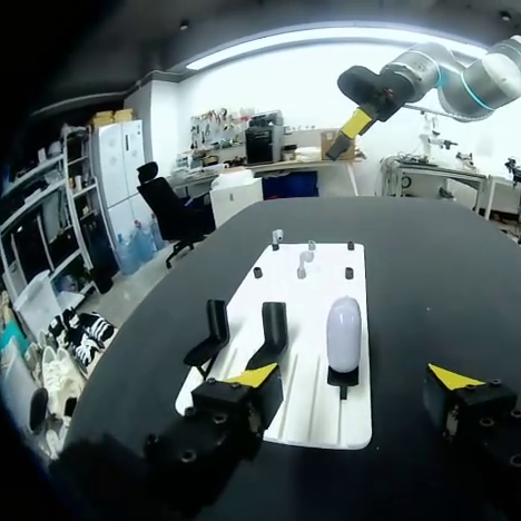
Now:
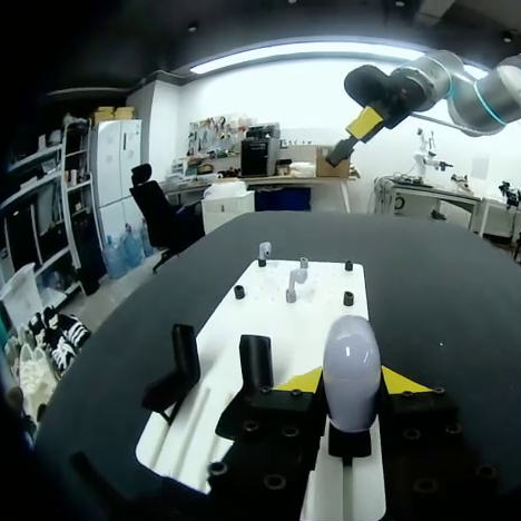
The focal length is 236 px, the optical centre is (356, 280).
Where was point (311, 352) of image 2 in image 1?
[317, 317]
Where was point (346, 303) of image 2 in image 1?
[347, 277]
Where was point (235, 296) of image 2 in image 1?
[254, 276]
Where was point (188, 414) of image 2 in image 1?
[221, 368]
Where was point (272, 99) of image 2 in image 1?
[272, 87]
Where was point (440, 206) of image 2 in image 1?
[447, 184]
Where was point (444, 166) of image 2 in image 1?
[449, 144]
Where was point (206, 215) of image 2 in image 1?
[215, 205]
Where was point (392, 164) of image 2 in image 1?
[396, 144]
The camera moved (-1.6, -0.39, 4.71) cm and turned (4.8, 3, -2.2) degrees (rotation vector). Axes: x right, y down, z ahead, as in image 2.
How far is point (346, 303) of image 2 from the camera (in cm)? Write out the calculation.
Match in image 1: (347, 277)
Lens distortion: small
With the camera's turn undone = (347, 277) rotated by (-4.8, -3, 2.2) degrees = (334, 296)
Parallax in x = 334 − 346 = -12 px
Pixels from centre = 334 − 356 = -22 px
Depth = (focal length × move right − pixels from centre × move ahead) ÷ parallax = (236 × (-1.6) − (-22) × 4.71) ÷ (-12) = (-377.6 − (-103.62)) ÷ (-12) = -273.98 ÷ (-12) = 22.8 cm
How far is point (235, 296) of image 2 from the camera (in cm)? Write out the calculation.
Match in image 1: (254, 276)
Lens distortion: too large to triangulate
Depth by eye ≈ 23.1 cm
